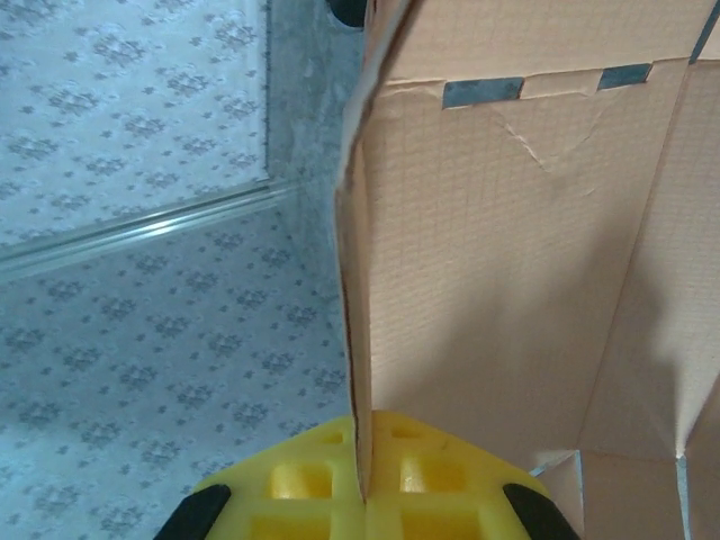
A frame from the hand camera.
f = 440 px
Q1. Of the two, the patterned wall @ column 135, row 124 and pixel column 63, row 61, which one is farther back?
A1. patterned wall @ column 135, row 124

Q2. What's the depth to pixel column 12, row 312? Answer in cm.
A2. 65.0

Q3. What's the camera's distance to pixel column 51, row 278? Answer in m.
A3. 0.681

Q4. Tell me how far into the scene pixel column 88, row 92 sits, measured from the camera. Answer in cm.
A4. 50.4

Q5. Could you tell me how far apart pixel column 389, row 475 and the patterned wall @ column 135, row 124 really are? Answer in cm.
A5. 62.6

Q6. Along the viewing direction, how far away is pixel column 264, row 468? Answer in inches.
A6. 2.7

